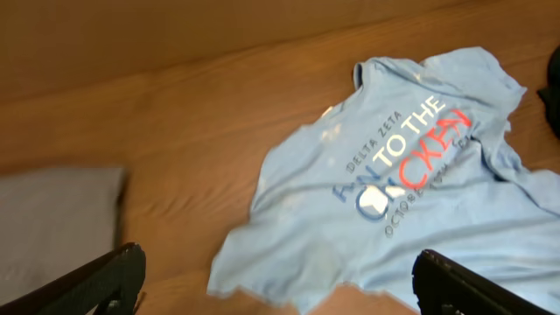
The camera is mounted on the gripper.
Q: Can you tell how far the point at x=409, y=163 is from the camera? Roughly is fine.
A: 51 centimeters
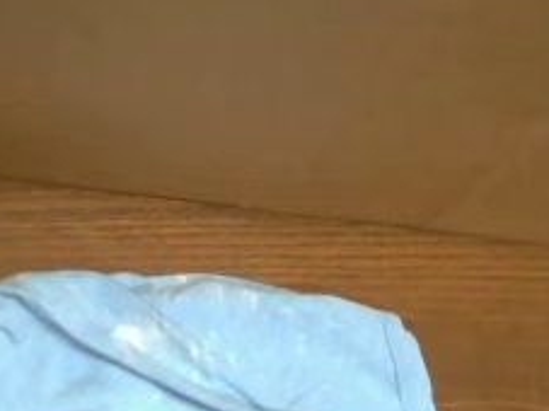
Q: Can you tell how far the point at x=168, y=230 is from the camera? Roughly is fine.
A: 51 centimeters
